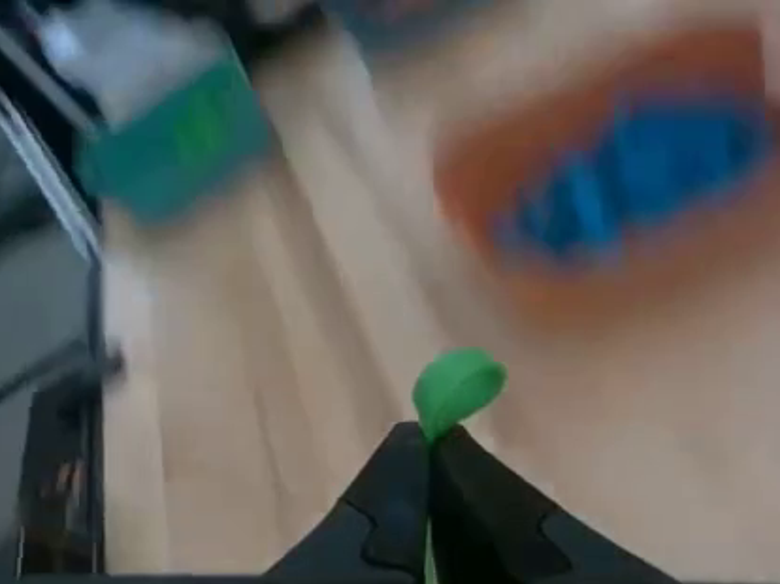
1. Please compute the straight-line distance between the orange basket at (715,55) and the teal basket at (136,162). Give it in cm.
45.1cm.
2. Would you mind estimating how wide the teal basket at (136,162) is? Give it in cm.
14.5cm.
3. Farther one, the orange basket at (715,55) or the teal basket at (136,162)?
The teal basket.
